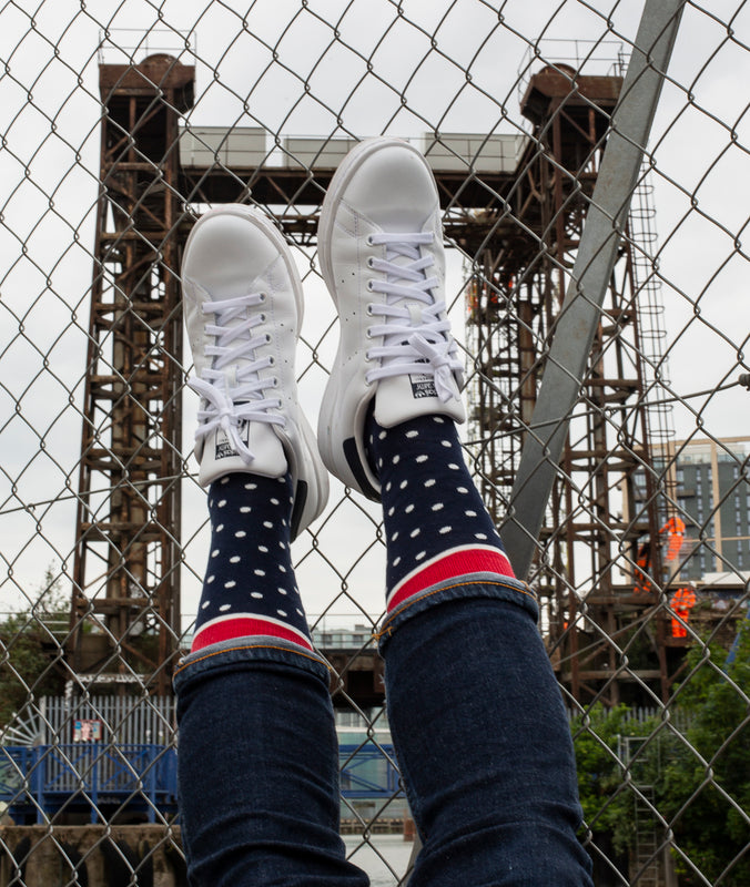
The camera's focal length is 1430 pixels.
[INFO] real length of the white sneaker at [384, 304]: 0.302m.
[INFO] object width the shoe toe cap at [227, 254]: 0.085m.
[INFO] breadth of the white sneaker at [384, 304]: 0.093m.
